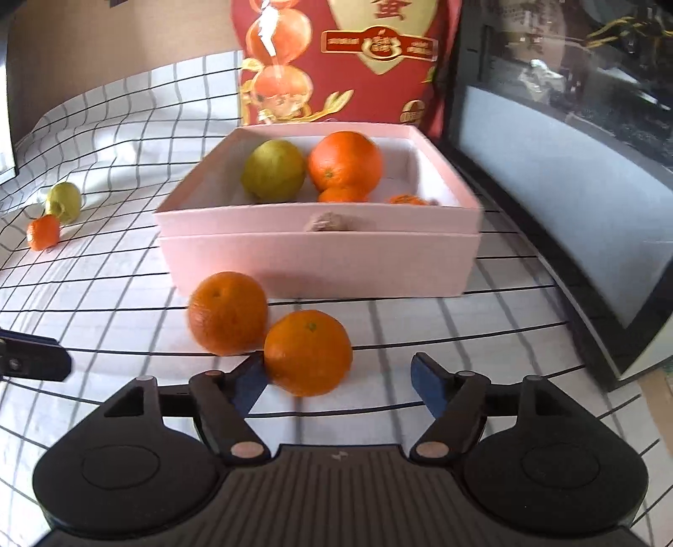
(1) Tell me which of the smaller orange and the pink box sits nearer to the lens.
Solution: smaller orange
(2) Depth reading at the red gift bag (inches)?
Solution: 11
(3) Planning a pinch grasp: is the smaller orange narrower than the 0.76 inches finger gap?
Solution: No.
